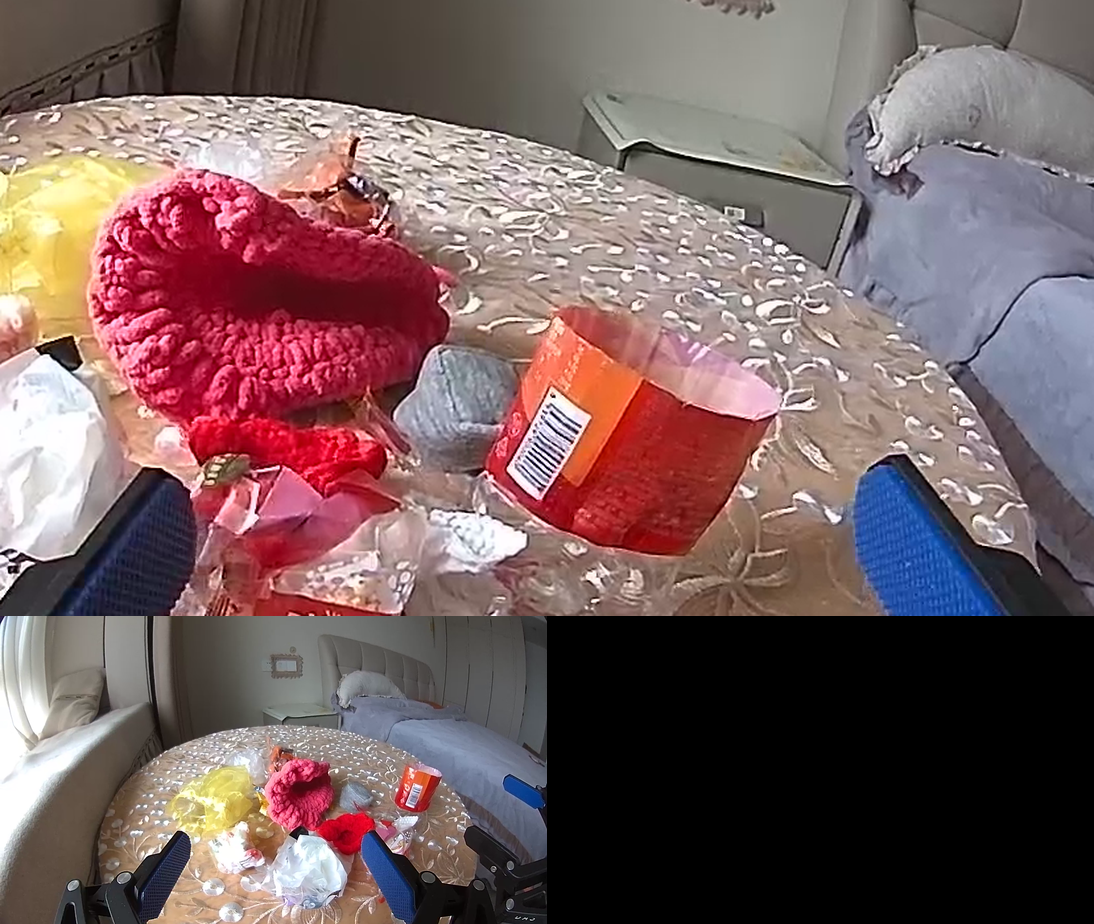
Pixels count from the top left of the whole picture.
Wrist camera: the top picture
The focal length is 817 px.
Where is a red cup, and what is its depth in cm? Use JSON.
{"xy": [628, 449], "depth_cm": 22.0}
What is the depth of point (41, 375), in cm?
22.1
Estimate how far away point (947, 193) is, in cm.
121.7
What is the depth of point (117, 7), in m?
0.91
